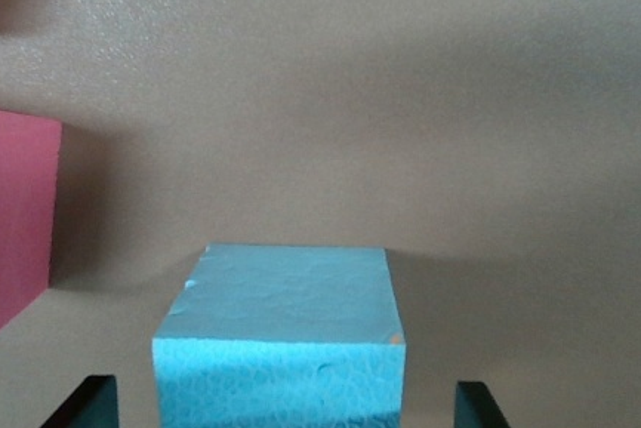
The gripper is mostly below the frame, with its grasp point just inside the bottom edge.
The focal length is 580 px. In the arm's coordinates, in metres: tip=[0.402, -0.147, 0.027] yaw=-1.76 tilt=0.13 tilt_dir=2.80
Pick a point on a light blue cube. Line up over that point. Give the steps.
Light blue cube: pixel (283, 387)
Going straight down, the gripper lands at: (286, 409)
Gap right in the image ≈ 0.003 m
Gap up in the image ≈ 0.024 m
Image right, in the arm's axes = (cos(yaw), sin(yaw)) = (cos(-1.76), sin(-1.76)) = (-0.188, -0.982)
Image up, in the arm's axes = (-sin(yaw), cos(yaw)) = (0.982, -0.188)
Move = gap right * image right + gap up * image up = 0.003 * (-0.188, -0.982) + 0.024 * (0.982, -0.188) = (0.023, -0.007) m
New position = tip + move = (0.402, -0.147) + (0.023, -0.007) = (0.425, -0.154) m
Length of the move = sqrt(0.023^2 + (-0.007)^2) = 0.024 m
Already lined up (within 0.02 m)? 0.024 >= 0.02, so no
